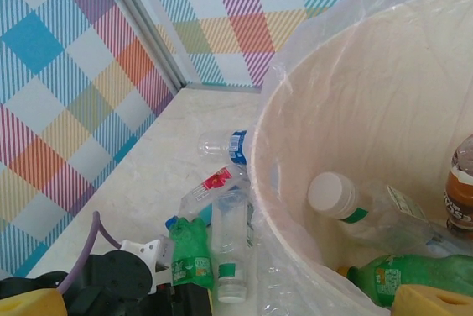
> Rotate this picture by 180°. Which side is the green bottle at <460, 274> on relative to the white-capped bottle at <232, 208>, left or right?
left
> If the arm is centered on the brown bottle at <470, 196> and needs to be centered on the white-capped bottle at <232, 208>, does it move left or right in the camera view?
left
